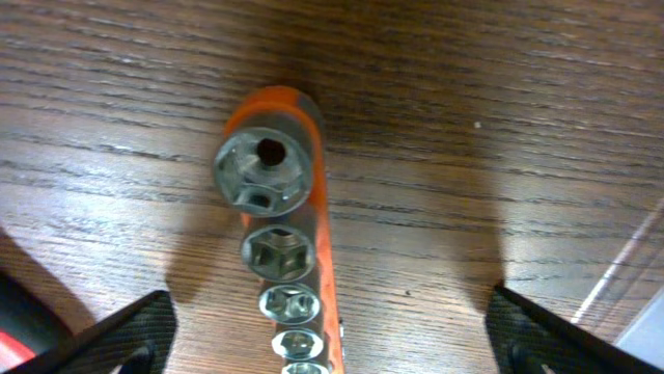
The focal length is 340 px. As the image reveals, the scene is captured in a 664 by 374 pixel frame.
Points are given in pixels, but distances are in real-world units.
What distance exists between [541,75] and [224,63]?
6.2 centimetres

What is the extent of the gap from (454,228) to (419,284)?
20 millimetres

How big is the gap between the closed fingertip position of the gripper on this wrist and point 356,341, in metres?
0.020

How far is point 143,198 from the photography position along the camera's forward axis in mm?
81

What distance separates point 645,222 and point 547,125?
4.0 cm

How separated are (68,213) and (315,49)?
0.074 meters

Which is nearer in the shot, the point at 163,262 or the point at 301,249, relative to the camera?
the point at 301,249

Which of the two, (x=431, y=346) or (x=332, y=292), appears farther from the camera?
(x=431, y=346)

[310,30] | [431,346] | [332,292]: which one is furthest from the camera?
[431,346]

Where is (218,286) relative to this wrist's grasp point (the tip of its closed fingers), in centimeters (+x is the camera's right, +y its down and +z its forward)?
(-3.2, -0.6, 0.1)

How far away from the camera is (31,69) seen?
67 millimetres

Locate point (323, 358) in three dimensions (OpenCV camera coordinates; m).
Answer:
(-0.002, 0.042, 0.083)

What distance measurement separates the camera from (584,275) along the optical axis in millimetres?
91

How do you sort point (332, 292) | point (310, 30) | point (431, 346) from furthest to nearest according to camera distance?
point (431, 346)
point (332, 292)
point (310, 30)

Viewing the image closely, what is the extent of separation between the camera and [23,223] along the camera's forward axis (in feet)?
0.282

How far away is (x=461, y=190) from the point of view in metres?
0.078

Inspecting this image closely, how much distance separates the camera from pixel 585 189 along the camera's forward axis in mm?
78

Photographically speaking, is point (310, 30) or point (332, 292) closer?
point (310, 30)

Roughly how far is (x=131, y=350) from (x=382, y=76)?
8.1cm

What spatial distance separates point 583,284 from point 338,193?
0.074 m

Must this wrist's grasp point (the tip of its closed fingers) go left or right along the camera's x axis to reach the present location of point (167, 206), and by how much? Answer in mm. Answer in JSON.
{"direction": "left", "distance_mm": 40}

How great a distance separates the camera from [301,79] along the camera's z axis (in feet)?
0.217

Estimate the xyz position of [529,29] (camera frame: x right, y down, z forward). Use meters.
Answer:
(0.036, -0.029, 0.061)

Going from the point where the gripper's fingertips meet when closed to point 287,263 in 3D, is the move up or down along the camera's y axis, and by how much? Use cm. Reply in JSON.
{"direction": "up", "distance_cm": 1.9}

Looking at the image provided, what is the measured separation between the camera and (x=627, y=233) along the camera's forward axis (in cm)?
8.4

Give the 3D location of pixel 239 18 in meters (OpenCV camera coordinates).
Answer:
(-0.017, -0.031, 0.061)

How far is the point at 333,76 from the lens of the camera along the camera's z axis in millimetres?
66
